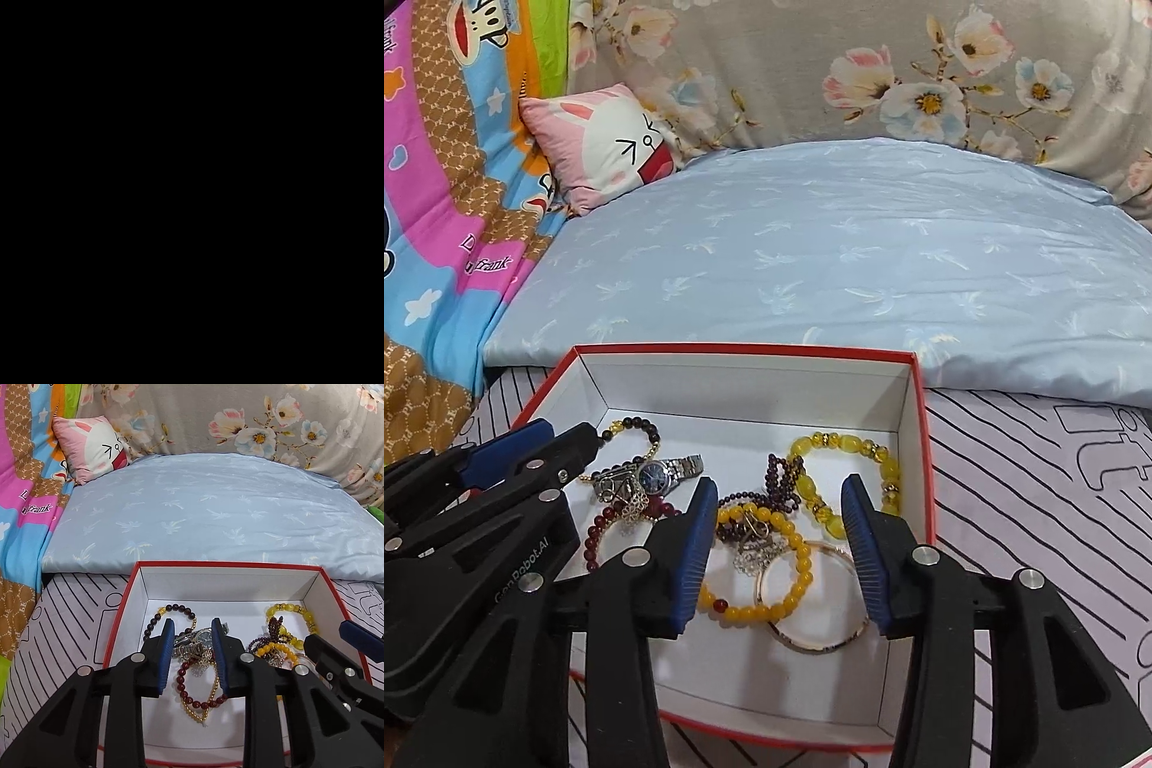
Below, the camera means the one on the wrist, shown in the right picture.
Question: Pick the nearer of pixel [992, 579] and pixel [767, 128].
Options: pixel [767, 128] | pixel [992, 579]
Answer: pixel [992, 579]

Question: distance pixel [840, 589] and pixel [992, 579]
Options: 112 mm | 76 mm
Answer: 112 mm

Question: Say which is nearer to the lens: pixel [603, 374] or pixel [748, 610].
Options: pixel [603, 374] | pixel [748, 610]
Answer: pixel [748, 610]

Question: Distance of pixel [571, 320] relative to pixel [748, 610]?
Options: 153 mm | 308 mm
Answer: 308 mm

